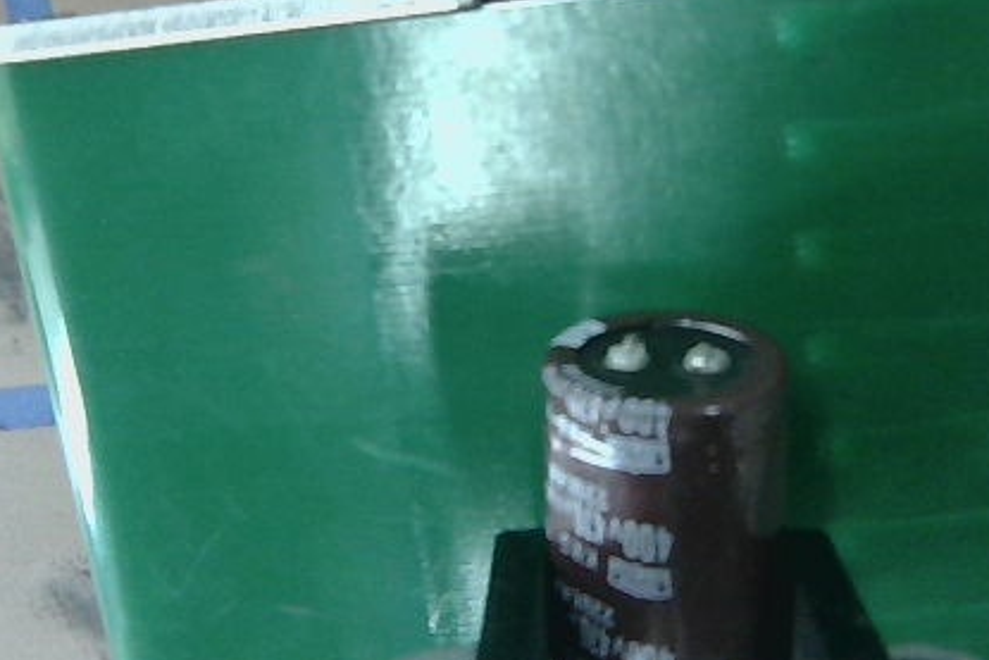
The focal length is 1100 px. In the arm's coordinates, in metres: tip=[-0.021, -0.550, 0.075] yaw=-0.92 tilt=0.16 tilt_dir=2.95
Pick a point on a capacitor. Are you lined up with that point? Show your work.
Capacitor: at (666, 401)
Going straight down, the gripper lands at: (659, 599)
Gap right in the image ≈ 0.001 m
Gap up in the image ≈ 0.039 m
Image right, in the arm's axes = (cos(yaw), sin(yaw)) = (cos(-0.92), sin(-0.92)) = (0.606, -0.796)
Image up, in the arm's axes = (-sin(yaw), cos(yaw)) = (0.796, 0.606)
Move = gap right · image right + gap up · image up = 0.001 · (0.606, -0.796) + 0.039 · (0.796, 0.606) = (0.032, 0.023) m
New position = tip + move = (-0.021, -0.550) + (0.032, 0.023) = (0.011, -0.527) m
Length of the move = √(0.032² + 0.023²) = 0.039 m
Lined up (within 0.02 m)? 0.039 ≥ 0.02, so no
